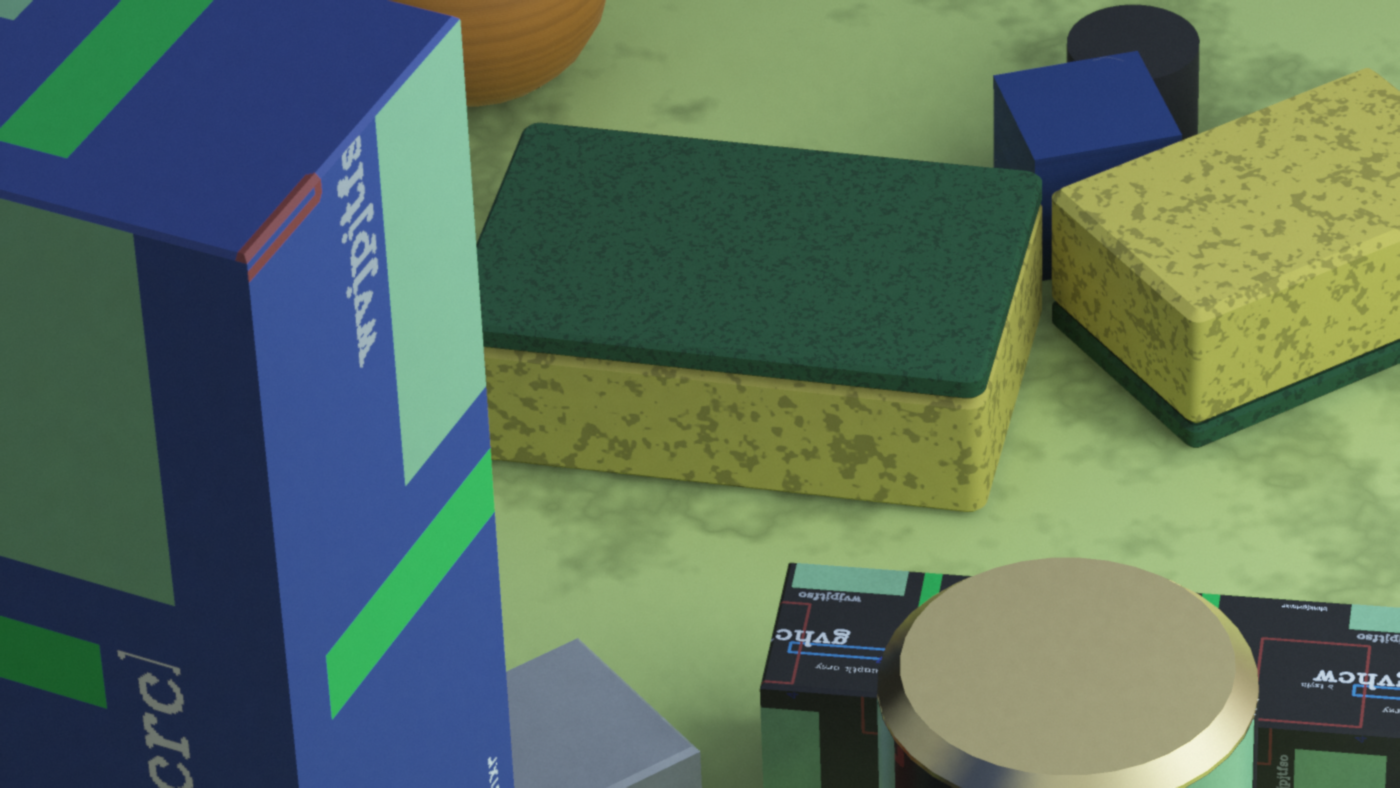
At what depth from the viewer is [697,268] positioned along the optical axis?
1.305m

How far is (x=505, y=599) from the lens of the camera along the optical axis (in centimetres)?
127.9

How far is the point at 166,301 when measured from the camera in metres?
0.805

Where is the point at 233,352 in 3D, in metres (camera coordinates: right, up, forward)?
(-0.061, 0.005, 0.805)

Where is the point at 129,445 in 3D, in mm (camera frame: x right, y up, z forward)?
(-76, -7, 824)

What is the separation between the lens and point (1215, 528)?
1290mm

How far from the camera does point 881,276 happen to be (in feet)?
4.267

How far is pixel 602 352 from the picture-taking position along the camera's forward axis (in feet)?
4.228

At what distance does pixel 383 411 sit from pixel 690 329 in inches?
17.57

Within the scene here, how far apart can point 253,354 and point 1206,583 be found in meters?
0.501

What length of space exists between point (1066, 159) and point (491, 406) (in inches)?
5.47

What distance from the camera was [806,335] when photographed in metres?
1.285

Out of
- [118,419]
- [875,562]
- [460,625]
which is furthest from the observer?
[875,562]

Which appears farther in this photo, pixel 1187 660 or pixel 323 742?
pixel 1187 660

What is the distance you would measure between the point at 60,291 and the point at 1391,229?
1.796ft

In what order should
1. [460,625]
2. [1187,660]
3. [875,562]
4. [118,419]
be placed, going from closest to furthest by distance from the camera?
[118,419], [460,625], [1187,660], [875,562]

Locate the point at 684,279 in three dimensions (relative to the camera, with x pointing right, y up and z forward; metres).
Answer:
(-0.003, 0.024, 1.302)

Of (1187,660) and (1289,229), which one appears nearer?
(1187,660)

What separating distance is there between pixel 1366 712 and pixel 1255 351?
0.466 feet

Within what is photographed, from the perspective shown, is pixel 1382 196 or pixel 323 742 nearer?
pixel 323 742

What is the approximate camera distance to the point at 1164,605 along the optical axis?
1.081m

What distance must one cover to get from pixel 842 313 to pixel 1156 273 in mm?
67

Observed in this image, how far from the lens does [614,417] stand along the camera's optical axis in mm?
1299
